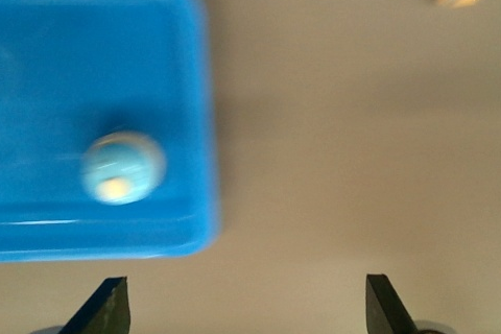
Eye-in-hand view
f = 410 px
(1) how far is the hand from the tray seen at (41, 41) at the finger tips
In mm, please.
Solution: From the fingertips, the distance to the tray seen at (41, 41) comes to 274 millimetres.
